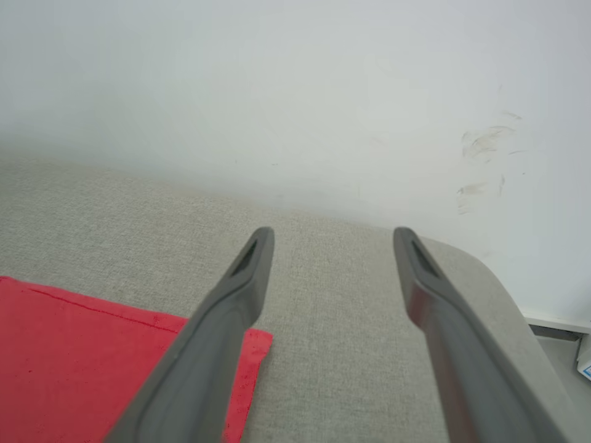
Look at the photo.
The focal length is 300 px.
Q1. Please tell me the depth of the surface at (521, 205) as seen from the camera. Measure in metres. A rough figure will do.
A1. ~0.52 m

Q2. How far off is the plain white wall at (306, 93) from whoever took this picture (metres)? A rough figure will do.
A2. ~0.47 m

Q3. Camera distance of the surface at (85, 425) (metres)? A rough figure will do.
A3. ~0.18 m

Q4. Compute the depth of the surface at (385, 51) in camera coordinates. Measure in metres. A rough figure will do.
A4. ~0.42 m

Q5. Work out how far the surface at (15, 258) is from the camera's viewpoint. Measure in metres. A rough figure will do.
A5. ~0.26 m

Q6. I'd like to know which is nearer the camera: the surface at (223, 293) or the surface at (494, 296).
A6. the surface at (223, 293)

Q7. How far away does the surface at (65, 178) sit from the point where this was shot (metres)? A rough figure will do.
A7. ~0.38 m

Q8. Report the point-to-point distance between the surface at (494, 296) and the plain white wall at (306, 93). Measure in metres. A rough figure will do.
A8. ~0.39 m

